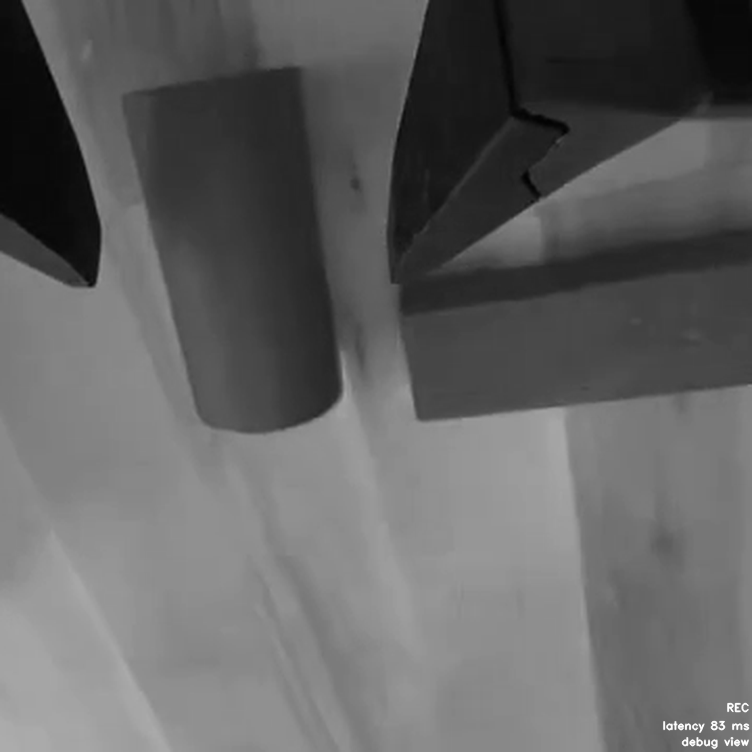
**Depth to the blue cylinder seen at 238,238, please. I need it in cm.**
11.4 cm.

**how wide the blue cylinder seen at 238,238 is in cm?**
3.0 cm.

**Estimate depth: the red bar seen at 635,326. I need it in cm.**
12.3 cm.

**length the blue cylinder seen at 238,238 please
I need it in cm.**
6.3 cm.

